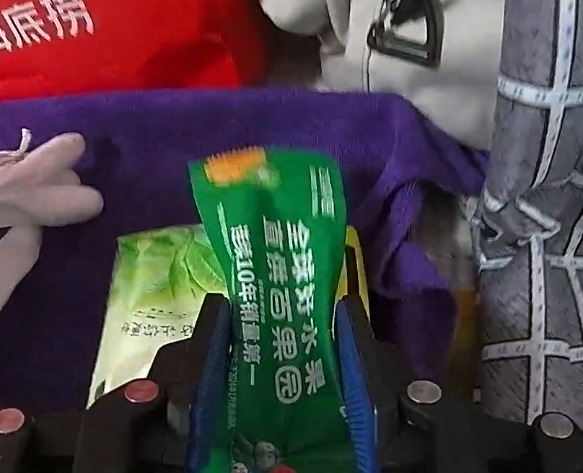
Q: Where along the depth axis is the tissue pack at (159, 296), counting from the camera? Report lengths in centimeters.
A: ~13.8 centimeters.
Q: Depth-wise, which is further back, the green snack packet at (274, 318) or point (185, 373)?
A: The green snack packet at (274, 318).
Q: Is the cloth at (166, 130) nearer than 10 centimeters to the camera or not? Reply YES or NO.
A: NO.
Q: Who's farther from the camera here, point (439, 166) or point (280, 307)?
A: Point (439, 166).
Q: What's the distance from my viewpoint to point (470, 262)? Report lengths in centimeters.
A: ~19.6 centimeters.
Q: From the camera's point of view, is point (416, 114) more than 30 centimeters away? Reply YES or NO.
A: NO.
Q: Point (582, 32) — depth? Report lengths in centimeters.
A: ~9.8 centimeters.
